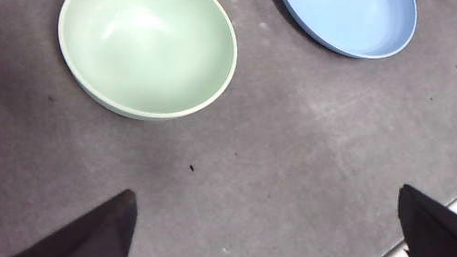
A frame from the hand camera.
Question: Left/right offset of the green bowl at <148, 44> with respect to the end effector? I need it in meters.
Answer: From here, 0.110 meters left.

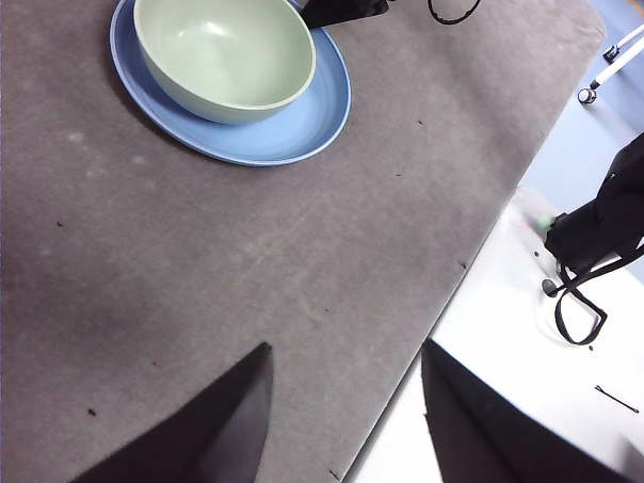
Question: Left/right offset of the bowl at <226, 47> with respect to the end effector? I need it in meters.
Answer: From here, 0.111 meters left.

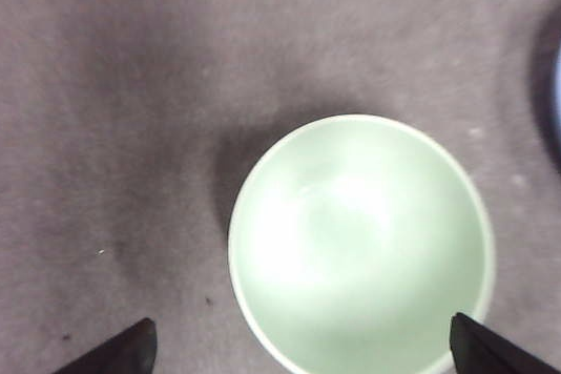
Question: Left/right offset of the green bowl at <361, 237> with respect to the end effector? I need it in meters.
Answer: From here, 0.033 meters right.

